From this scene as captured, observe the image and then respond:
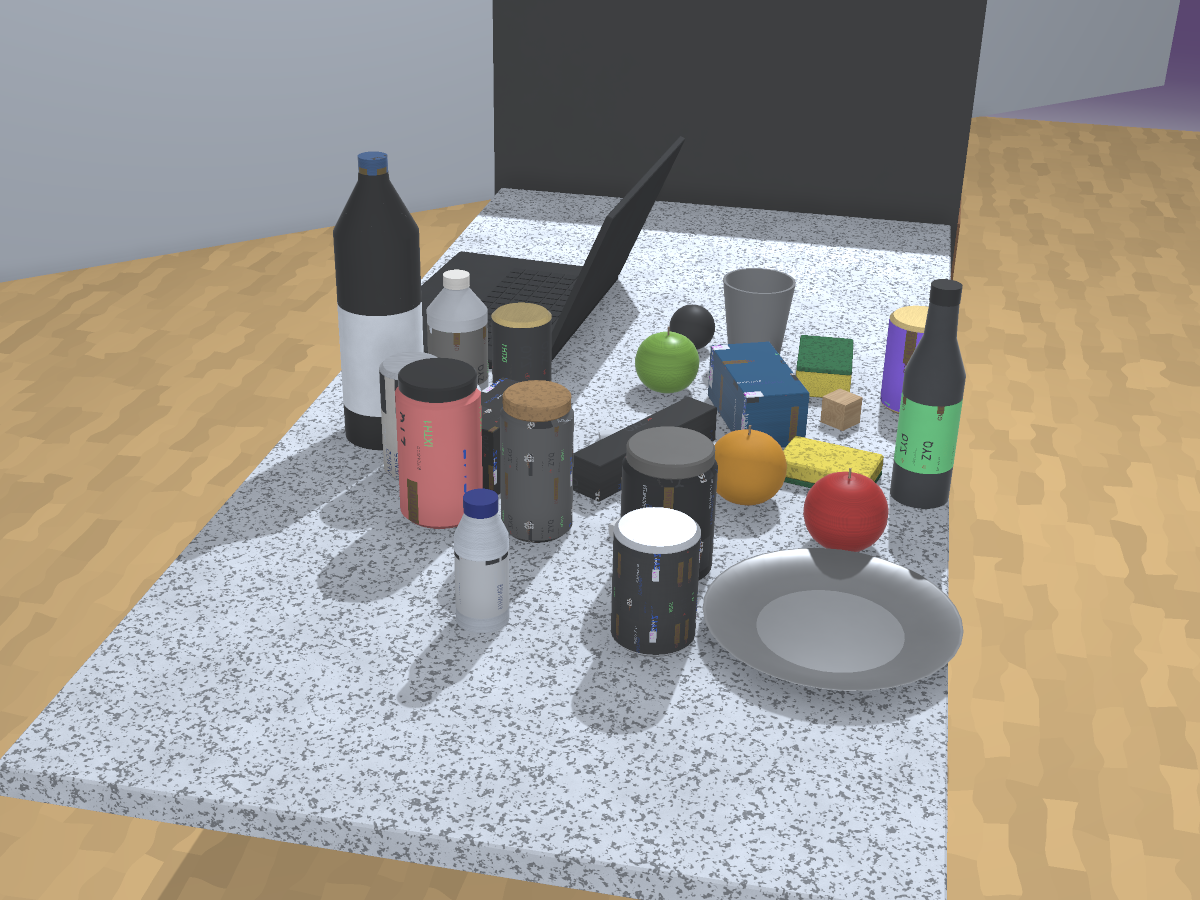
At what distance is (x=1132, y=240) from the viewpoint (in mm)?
4553

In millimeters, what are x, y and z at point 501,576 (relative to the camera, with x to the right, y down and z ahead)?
(-85, 109, 1323)

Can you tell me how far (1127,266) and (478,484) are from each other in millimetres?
3325

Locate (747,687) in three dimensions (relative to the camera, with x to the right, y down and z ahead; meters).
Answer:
(0.123, 0.198, 1.276)

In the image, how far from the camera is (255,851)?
2.147 m

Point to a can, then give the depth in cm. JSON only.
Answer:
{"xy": [521, 342], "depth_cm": 166.0}

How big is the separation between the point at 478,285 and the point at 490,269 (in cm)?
6.3

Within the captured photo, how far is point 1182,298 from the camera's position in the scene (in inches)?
162.82

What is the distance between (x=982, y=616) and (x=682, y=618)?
1.553m

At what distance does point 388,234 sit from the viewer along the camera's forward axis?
1.544 meters

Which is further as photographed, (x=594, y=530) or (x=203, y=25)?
(x=203, y=25)

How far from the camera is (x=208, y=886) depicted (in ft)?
6.838

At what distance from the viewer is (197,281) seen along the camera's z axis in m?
4.099

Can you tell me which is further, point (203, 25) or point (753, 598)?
point (203, 25)

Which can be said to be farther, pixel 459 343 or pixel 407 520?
pixel 459 343

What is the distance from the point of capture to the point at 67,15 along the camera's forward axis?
3.885 meters

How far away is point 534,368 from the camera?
66.08 inches

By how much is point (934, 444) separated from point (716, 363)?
1.013 feet

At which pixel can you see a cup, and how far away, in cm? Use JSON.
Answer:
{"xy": [757, 305], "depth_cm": 180.6}
